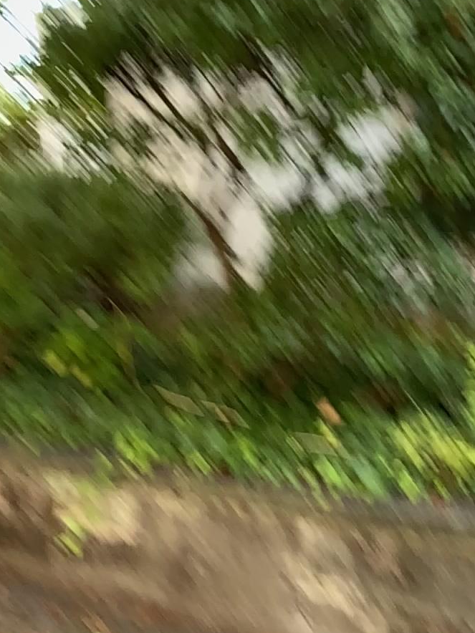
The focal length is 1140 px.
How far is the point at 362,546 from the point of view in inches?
113

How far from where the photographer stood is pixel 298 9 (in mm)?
2973

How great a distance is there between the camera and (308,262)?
10.5ft

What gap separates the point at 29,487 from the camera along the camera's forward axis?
383 cm

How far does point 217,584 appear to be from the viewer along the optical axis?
3212mm

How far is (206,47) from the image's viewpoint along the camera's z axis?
326 centimetres

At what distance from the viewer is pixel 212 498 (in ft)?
10.7

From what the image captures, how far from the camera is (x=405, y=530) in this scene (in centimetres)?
278
